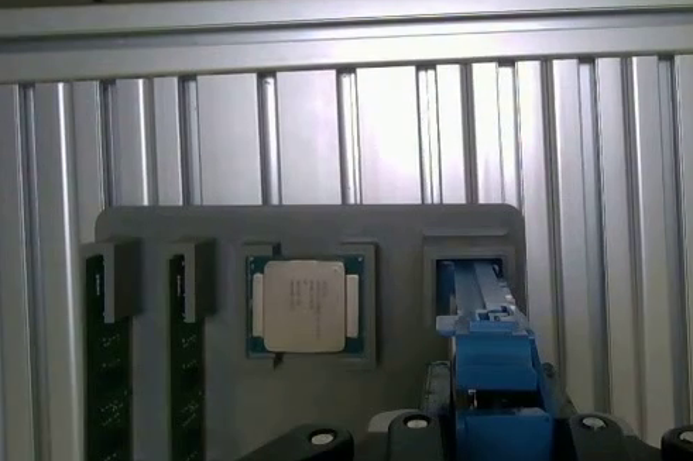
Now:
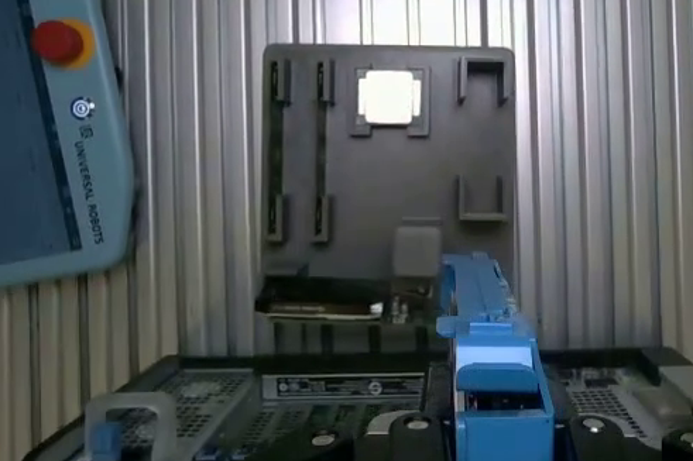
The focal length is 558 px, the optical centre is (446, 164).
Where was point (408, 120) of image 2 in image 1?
[340, 346]
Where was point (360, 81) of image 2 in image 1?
[255, 277]
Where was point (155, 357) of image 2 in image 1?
out of view
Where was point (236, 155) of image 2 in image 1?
[58, 393]
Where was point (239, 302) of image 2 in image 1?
out of view
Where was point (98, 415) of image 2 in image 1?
out of view
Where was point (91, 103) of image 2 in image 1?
out of view
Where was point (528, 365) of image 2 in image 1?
on the gripper
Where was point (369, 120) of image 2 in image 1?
[270, 348]
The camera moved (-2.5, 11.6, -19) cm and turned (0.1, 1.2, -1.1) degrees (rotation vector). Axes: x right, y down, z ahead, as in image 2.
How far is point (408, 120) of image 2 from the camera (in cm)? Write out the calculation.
In image 1: (340, 346)
Lens distortion: small
With the camera's turn undone = (340, 346) rotated by (-0.1, -1.2, 1.1) degrees = (324, 346)
Parallax in y = 346 - 120 = 226 px
Pixels from centre = 346 - 164 = 182 px
Depth = (focal length * move down - pixels from centre * move ahead) / parallax = (558 * 11.6 - 182 * (-19)) / 226 = (6472.8 - (-3458)) / 226 = 9930.8 / 226 = 43.9 cm
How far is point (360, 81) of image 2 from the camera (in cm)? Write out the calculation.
In image 1: (255, 277)
Lens distortion: small
With the camera's turn undone = (255, 277) rotated by (-0.1, -1.2, 1.1) degrees = (240, 275)
Parallax in y = 275 - 81 = 194 px
Pixels from centre = 275 - 164 = 111 px
Depth = (focal length * move down - pixels from centre * move ahead) / parallax = (558 * 11.6 - 111 * (-19)) / 194 = (6472.8 - (-2109)) / 194 = 8581.8 / 194 = 44.2 cm
